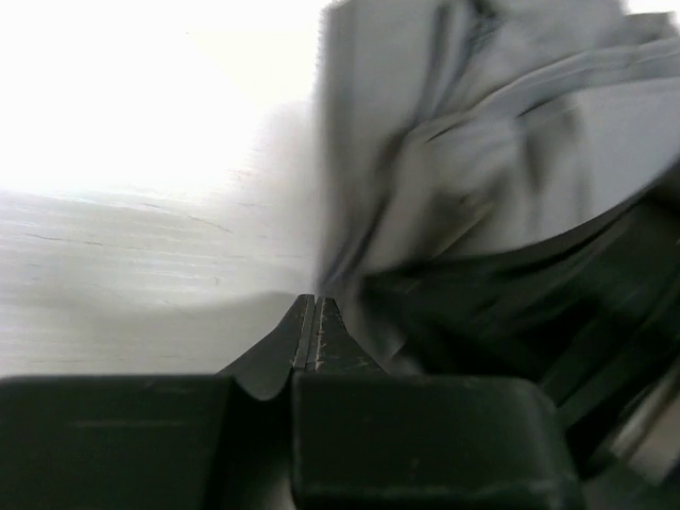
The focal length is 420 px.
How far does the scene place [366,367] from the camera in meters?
0.08

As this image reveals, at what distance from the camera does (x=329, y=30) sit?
0.505ft

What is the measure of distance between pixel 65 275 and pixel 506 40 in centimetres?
20.6

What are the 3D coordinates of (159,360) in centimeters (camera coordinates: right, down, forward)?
(-6.5, 3.8, 15.7)

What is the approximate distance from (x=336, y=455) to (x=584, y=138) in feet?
0.78

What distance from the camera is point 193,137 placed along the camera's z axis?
0.466ft

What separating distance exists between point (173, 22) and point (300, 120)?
0.169 ft

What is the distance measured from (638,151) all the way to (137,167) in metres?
0.25

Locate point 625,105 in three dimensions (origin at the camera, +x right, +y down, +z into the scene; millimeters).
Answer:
(159, -83, 223)

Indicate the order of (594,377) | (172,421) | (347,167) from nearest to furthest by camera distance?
(172,421) < (594,377) < (347,167)

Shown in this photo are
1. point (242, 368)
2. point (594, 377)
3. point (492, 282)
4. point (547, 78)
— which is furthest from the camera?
point (547, 78)

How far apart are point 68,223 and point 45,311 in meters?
0.03

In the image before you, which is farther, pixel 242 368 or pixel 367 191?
pixel 367 191

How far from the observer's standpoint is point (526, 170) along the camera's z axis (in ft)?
0.64

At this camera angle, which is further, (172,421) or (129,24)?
(129,24)

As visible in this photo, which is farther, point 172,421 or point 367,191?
point 367,191

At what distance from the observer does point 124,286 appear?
0.474 ft

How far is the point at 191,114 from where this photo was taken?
0.459ft

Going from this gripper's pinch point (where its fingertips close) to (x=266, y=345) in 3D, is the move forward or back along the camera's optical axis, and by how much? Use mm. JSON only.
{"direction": "back", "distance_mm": 53}

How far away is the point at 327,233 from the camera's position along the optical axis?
0.573 ft

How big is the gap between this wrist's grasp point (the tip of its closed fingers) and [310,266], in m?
0.03

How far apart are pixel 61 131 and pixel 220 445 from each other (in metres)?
0.12

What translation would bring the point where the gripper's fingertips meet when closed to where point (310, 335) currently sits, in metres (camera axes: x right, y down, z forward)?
(0.000, 0.002, -0.046)

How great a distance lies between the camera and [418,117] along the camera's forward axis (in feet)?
0.58

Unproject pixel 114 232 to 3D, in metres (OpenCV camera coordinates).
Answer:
(-0.073, -0.009, 0.139)

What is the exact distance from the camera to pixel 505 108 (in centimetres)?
19.5

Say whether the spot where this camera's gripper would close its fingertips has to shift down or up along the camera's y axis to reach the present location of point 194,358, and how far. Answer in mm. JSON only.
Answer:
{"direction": "down", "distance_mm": 22}
